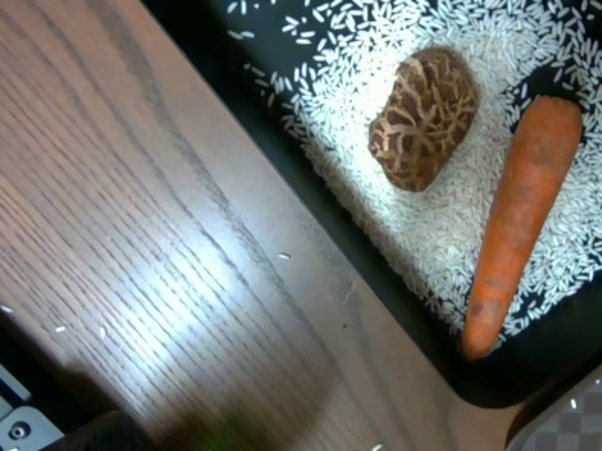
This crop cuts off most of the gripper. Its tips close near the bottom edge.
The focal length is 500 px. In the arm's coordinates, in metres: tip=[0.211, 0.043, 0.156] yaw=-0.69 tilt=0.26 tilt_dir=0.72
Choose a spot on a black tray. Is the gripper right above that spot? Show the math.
Black tray: at (544, 358)
Where the gripper would land: (359, 264)
Gap right in the picture ≈ 0.098 m
Gap up in the picture ≈ -0.050 m
Picture right, in the arm's axes = (cos(yaw), sin(yaw)) = (cos(-0.69), sin(-0.69)) = (0.771, -0.637)
Picture up, in the arm's axes = (-sin(yaw), cos(yaw)) = (0.637, 0.771)
Move = gap right × picture right + gap up × picture up = 0.098 × (0.771, -0.637) + (-0.050) × (0.637, 0.771) = (0.044, -0.101) m
New position = tip + move = (0.211, 0.043) + (0.044, -0.101) = (0.255, -0.058) m
Distance to move = √(0.044² + (-0.101)²) = 0.110 m
Lined up (within 0.02 m)? 0.110 ≥ 0.02, so no
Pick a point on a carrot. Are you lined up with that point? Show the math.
Carrot: at (547, 133)
Where the gripper would land: (359, 264)
Gap right in the picture ≈ 0.083 m
Gap up in the picture ≈ 0.065 m
Picture right, in the arm's axes = (cos(yaw), sin(yaw)) = (cos(-0.69), sin(-0.69)) = (0.771, -0.637)
Picture up, in the arm's axes = (-sin(yaw), cos(yaw)) = (0.637, 0.771)
Move = gap right × picture right + gap up × picture up = 0.083 × (0.771, -0.637) + 0.065 × (0.637, 0.771) = (0.105, -0.003) m
New position = tip + move = (0.211, 0.043) + (0.105, -0.003) = (0.316, 0.040) m
Distance to move = √(0.105² + (-0.003)²) = 0.105 m
Lined up (within 0.02 m)? 0.105 ≥ 0.02, so no
